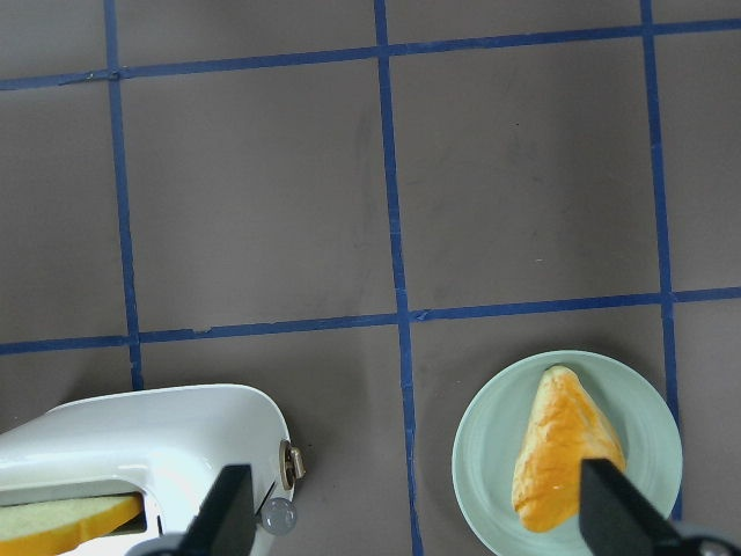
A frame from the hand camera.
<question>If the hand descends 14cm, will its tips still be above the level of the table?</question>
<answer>Yes</answer>
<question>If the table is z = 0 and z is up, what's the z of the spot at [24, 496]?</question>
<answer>Its height is 16.0cm.</answer>
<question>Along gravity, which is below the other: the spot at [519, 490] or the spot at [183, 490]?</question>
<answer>It's the spot at [519, 490].</answer>
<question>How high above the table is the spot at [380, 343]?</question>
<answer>It's 0.0cm up.</answer>
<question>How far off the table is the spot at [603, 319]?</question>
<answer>Its height is 0.0cm.</answer>
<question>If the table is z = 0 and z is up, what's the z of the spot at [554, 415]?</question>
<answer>It's 4.0cm up.</answer>
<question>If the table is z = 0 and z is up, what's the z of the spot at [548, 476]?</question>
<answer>It's 4.7cm up.</answer>
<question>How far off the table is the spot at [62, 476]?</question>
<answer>It's 16.3cm up.</answer>
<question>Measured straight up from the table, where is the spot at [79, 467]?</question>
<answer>Its height is 16.1cm.</answer>
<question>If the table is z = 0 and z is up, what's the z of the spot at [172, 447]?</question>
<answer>Its height is 15.4cm.</answer>
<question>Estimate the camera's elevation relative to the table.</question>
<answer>The camera is at 48.1cm.</answer>
